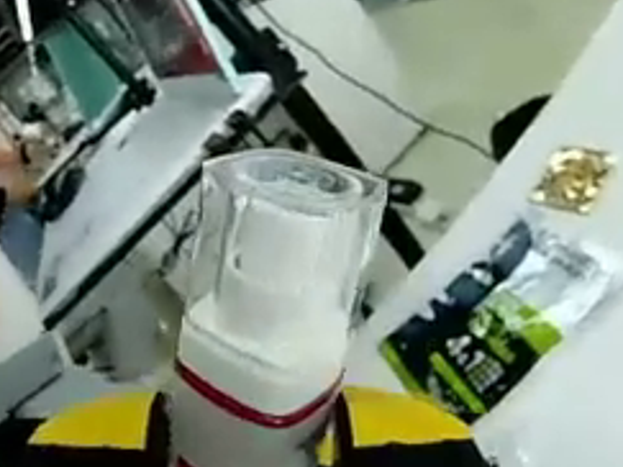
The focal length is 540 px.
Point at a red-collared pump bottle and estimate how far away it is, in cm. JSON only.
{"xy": [285, 219], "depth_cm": 8.1}
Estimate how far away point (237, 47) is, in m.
0.585
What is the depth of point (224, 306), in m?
0.088
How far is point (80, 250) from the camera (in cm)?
43.3
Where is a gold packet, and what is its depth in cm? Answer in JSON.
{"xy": [578, 173], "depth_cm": 37.0}
